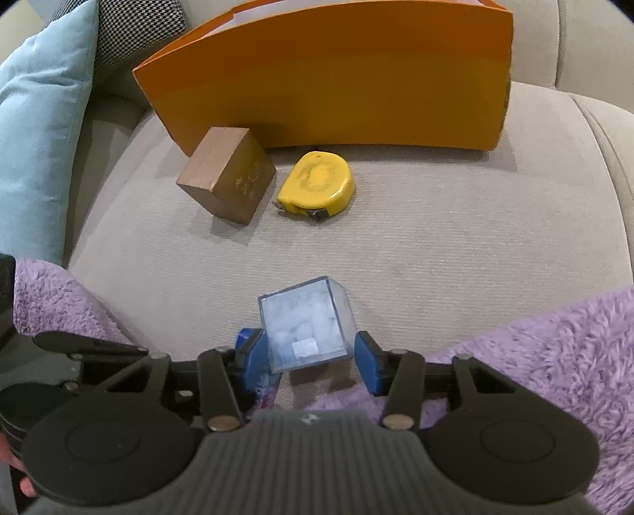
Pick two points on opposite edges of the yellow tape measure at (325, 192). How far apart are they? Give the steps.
Physical size ≈ 4.9 cm
Edges: (291, 170), (347, 207)
Apparent size = √((347 − 291)² + (207 − 170)²) = 67 px
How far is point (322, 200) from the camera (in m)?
0.195
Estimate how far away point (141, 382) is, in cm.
7.6
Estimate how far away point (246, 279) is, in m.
0.213
